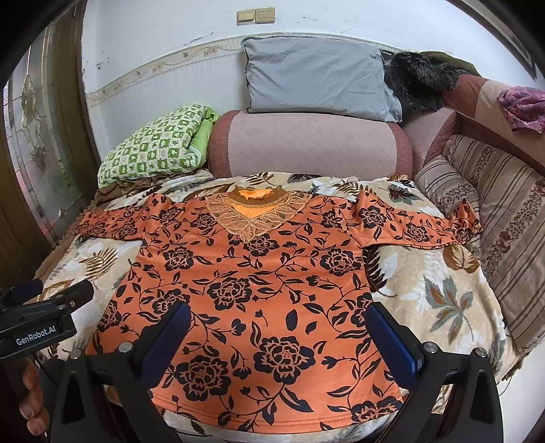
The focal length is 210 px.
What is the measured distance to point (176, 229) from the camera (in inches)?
18.95

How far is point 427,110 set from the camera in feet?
1.962

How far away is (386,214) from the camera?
46.4 cm

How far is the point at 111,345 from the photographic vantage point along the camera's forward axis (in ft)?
0.791

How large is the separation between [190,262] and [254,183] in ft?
1.162

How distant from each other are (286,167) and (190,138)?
1.228ft

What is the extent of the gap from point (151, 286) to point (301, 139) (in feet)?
2.099

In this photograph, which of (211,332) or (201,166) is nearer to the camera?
(211,332)

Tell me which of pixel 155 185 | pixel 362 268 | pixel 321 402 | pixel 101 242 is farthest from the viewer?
pixel 155 185

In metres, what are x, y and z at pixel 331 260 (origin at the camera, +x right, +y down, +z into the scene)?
(0.107, 0.041, 0.394)

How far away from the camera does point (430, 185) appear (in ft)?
1.887

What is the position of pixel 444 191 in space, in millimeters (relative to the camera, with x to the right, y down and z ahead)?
(555, -158, 511)

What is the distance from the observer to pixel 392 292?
1.070 ft

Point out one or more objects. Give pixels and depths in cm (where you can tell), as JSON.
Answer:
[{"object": "leaf-print sofa cover", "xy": [443, 300], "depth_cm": 29.3}, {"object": "backrest", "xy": [307, 143], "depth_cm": 67.4}, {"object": "striped cushion", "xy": [494, 204]}, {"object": "orange floral blouse", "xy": [259, 290], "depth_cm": 34.0}]

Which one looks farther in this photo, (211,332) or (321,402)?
(211,332)

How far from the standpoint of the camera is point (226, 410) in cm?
19.4

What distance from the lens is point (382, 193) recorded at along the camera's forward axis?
584mm

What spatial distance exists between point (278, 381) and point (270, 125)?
0.751 m
